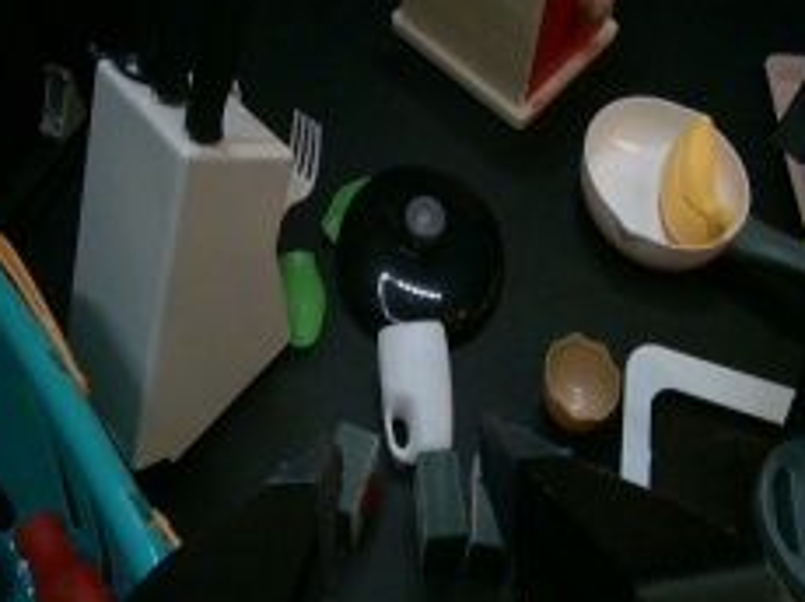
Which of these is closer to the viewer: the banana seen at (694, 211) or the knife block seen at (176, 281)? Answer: the knife block
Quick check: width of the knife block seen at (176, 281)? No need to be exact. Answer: 10 centimetres
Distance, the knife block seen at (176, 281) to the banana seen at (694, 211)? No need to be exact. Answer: 33 centimetres
